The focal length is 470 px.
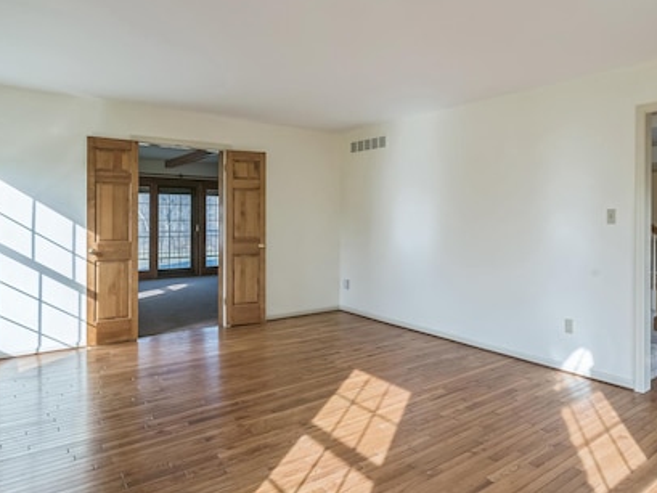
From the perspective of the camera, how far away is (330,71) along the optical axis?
394 cm

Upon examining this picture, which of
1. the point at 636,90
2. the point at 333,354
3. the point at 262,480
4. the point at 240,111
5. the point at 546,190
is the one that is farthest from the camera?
the point at 240,111

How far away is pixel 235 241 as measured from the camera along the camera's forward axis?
615 cm

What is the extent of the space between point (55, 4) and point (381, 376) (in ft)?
11.3

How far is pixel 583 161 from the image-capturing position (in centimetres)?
373

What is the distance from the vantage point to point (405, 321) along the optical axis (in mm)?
5824

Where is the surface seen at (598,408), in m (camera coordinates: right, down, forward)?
(1.93, 1.16, 3.14)

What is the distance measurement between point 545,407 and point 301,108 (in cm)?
394

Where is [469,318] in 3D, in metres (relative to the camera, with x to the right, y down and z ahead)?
(1.54, 0.78, 4.91)

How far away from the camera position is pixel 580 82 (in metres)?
3.70

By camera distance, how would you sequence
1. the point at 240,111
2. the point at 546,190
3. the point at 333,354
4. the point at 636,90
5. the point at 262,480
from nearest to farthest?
1. the point at 262,480
2. the point at 636,90
3. the point at 546,190
4. the point at 333,354
5. the point at 240,111

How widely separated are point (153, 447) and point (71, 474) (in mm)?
404

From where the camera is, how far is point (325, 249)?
22.6 feet

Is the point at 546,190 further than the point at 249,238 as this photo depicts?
No

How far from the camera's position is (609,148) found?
3.52 meters

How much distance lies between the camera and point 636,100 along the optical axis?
10.9ft

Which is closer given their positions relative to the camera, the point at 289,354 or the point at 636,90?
the point at 636,90

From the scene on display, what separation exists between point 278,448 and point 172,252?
9.38 meters

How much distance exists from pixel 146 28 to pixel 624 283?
3935 mm

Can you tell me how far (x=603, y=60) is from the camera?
3.24 meters

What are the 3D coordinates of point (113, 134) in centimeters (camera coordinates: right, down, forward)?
(-227, -123, 545)

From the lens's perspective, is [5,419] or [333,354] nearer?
[5,419]

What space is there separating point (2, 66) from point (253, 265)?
3167 millimetres
